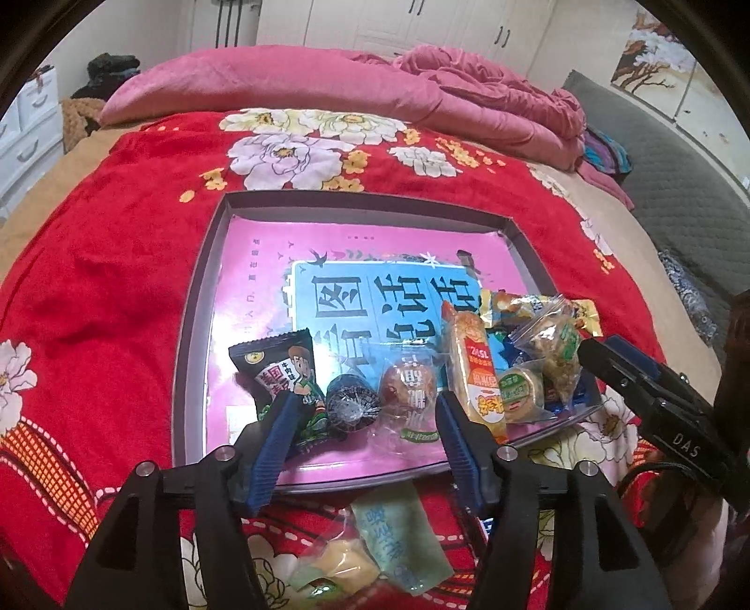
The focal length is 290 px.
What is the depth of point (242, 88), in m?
0.367
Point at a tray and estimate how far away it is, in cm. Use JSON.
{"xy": [228, 310], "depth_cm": 18.5}
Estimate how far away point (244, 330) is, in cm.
18.1
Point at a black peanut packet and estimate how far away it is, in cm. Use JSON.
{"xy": [280, 363], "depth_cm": 15.1}
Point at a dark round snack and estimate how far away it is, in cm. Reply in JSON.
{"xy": [352, 405], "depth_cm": 13.9}
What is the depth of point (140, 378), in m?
0.144
